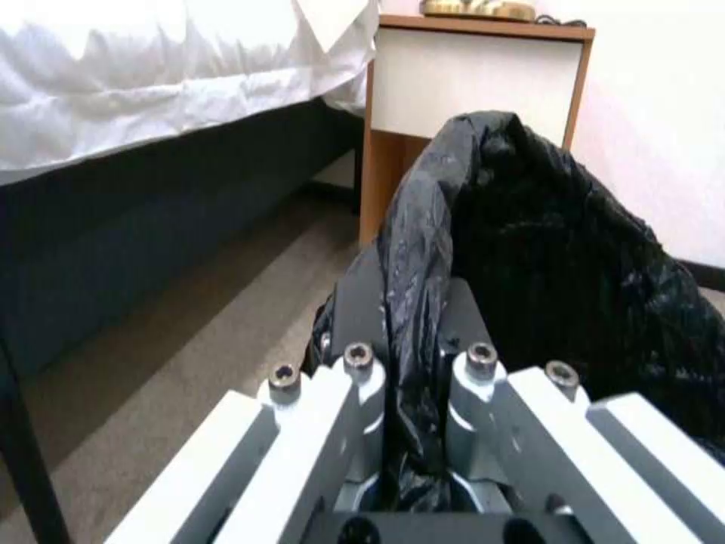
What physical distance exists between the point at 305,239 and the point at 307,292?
22.8cm

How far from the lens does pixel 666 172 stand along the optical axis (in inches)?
37.12

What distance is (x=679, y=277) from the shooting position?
0.195 metres

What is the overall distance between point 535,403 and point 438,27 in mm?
713

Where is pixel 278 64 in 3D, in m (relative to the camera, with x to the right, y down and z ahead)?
(-0.115, -0.215, 0.511)

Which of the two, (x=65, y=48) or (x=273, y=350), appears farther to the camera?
(x=273, y=350)

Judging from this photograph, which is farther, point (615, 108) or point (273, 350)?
point (615, 108)

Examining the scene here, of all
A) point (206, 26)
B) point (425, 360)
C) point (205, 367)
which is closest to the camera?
point (425, 360)

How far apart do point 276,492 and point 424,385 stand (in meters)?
0.046

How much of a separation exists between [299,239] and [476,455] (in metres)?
0.988

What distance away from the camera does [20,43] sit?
0.233m

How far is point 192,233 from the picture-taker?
49.3 cm

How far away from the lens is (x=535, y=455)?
70mm

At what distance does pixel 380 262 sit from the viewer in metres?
0.121

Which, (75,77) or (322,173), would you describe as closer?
(75,77)

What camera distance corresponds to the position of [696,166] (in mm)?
917

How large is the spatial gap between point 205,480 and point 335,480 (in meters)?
0.025

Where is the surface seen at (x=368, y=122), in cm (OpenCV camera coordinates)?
(1.5, -23.8, 78.6)

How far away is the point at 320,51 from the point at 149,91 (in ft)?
1.013

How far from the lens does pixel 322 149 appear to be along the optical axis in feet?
2.756

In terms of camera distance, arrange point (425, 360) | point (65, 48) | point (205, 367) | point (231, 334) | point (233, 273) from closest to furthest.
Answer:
point (425, 360), point (65, 48), point (205, 367), point (231, 334), point (233, 273)

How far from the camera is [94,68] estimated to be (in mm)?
283

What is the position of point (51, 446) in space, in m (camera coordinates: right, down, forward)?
(-0.437, 0.187, 0.514)
